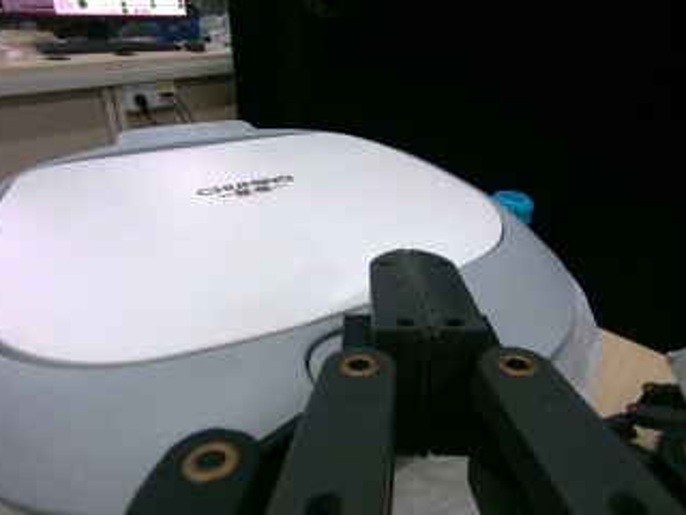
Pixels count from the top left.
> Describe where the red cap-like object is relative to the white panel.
It's blue, not red; right of the panel.
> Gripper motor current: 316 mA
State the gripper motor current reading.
The gripper motor current is 316 mA.
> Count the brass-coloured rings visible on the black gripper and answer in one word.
Three
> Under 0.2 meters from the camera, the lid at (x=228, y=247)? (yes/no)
Yes
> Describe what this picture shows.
A black robotic gripper is in front of a large grey object with a white top panel marked CHUMING, with a desk, keyboard and monitor in the background.
